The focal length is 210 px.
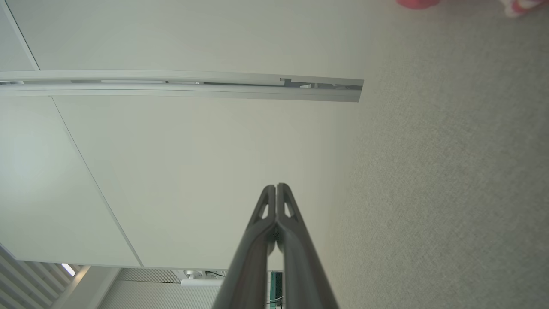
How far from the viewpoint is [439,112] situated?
0.18 metres

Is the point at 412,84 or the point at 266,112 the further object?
the point at 266,112

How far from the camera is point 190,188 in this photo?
34.96 inches

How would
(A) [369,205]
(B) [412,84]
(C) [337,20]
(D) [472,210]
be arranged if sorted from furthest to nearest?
(C) [337,20], (A) [369,205], (B) [412,84], (D) [472,210]

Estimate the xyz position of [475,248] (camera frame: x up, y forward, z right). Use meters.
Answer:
(-0.055, 0.142, 0.142)

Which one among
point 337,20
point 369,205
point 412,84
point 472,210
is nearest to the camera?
point 472,210

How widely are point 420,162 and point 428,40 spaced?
0.12 metres

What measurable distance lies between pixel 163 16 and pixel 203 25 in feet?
0.36

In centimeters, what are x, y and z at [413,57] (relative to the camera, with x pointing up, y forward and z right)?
(11.9, 21.6, 14.7)

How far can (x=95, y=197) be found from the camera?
35.80 inches

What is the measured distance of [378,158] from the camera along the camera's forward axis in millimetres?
284

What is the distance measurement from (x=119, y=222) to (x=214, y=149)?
0.66 meters

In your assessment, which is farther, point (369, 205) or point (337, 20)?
point (337, 20)

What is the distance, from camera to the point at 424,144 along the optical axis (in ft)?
0.65

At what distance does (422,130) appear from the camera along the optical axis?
20.0 cm

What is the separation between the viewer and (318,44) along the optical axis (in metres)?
0.59

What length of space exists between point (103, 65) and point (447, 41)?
2.820 ft

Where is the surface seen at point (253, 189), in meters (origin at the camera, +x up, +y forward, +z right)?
(-0.075, 0.881, -0.084)

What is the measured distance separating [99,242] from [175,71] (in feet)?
3.28

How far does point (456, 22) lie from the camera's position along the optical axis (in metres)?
0.16

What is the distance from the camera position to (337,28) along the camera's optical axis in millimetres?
570

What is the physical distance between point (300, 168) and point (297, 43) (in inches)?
16.53

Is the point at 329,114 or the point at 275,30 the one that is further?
the point at 329,114
